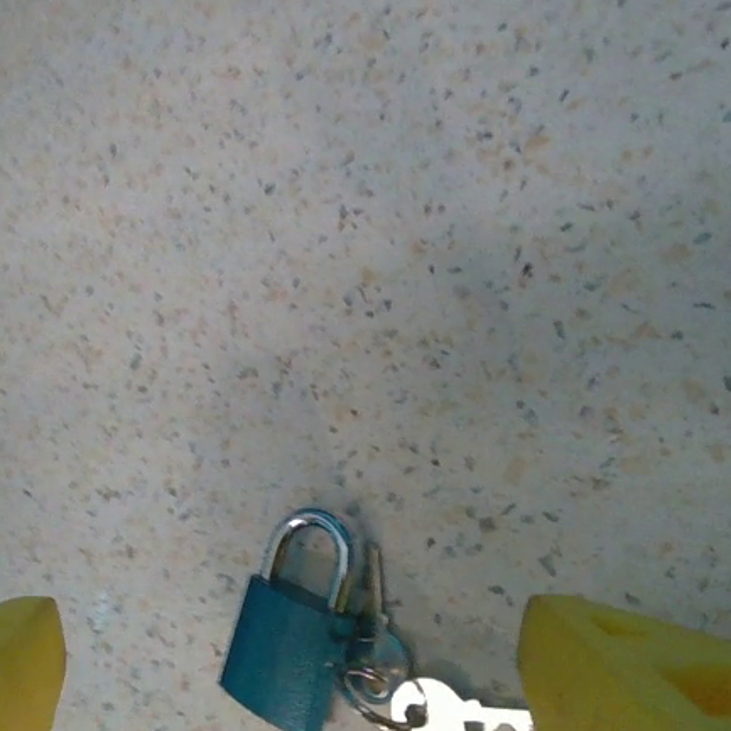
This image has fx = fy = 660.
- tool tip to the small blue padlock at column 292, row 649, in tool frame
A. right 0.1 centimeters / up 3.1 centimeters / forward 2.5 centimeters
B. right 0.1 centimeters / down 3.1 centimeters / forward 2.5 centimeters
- B.
